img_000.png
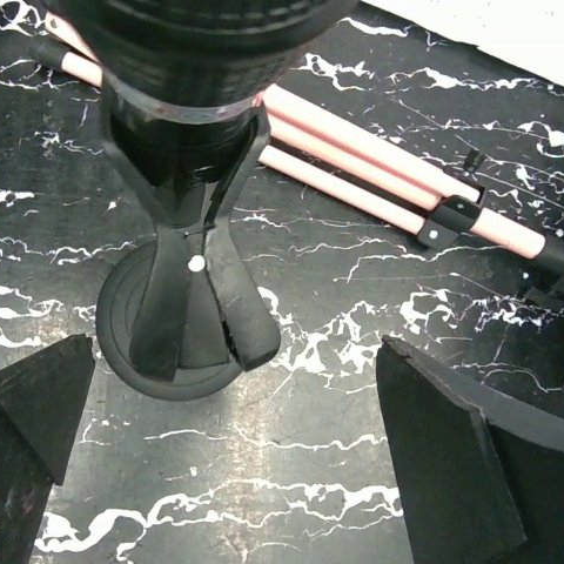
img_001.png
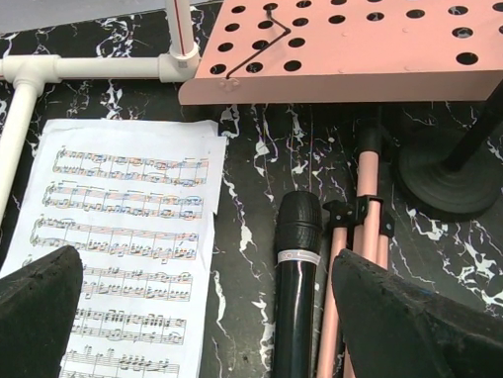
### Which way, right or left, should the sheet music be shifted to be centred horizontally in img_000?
left

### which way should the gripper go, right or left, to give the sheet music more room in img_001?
right

